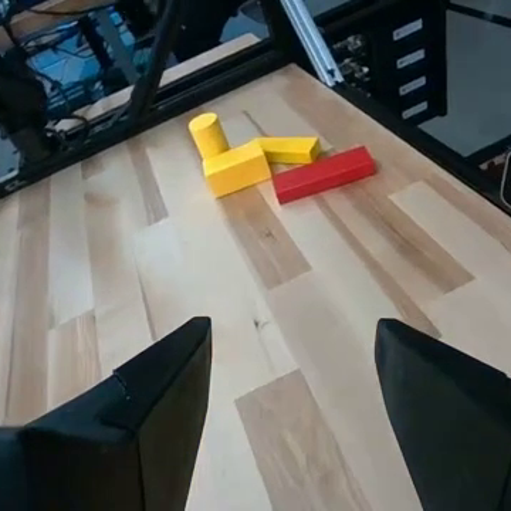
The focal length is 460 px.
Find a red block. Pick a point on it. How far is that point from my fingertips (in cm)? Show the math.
Where the fingertips would meet: at (297, 340), depth ≈ 11.0 cm
Red block: at (341, 169), depth ≈ 40.5 cm
Forward = object depth - fingertip depth = 40.5 - 11.0 = 29.5 cm
Right of the fingertips ≈ 6.6 cm
Down from the fingertips ≈ -9.9 cm
Distance = √(forward² + right² + down²) = √(29.5² + 6.6² + (-9.9)²) = 31.8 cm
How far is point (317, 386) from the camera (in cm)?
28.2
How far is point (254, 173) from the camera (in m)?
0.45
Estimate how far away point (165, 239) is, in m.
0.43
